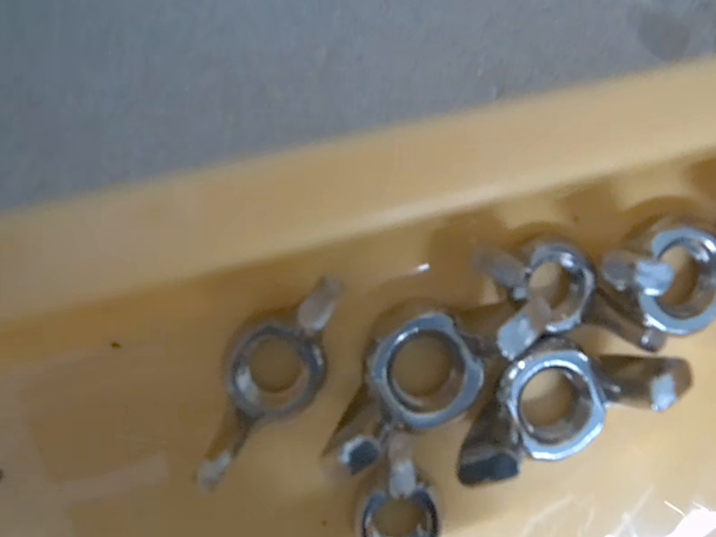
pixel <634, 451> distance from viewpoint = 10 centimeters.
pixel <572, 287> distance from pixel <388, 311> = 3 centimeters.
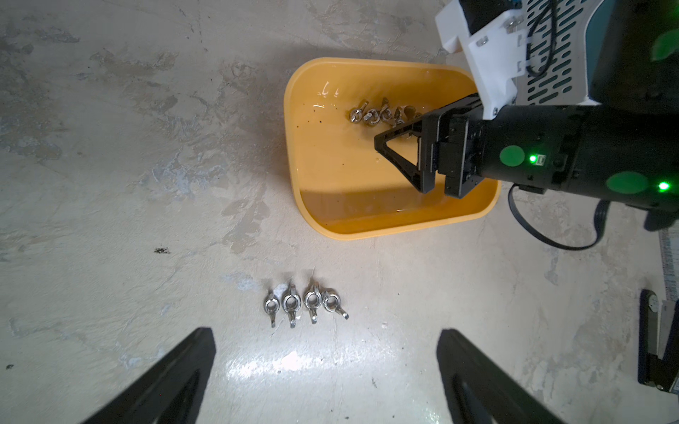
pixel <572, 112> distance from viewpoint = 15 centimeters.
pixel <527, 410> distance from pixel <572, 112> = 18 centimeters.
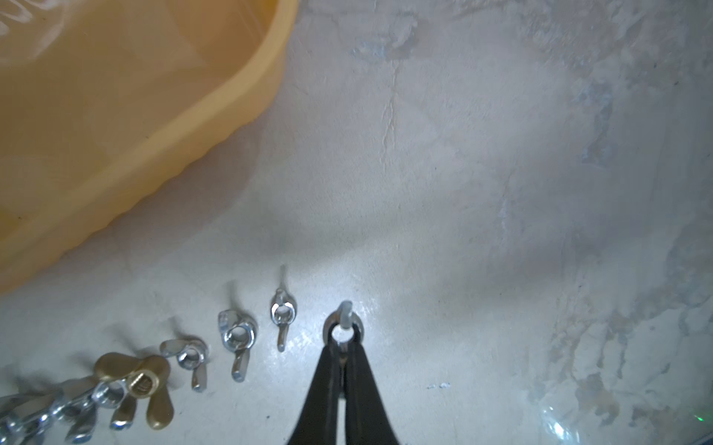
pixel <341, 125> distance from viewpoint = 15 centimeters.
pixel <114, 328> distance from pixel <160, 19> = 16 centimeters.
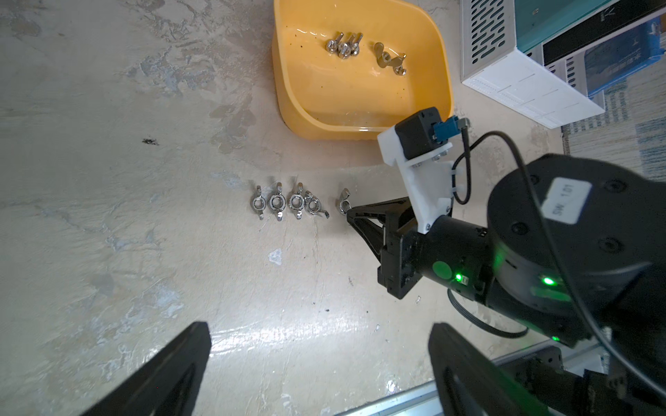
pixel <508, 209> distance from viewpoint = 12 centimeters.
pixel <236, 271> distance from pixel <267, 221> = 6 centimeters.
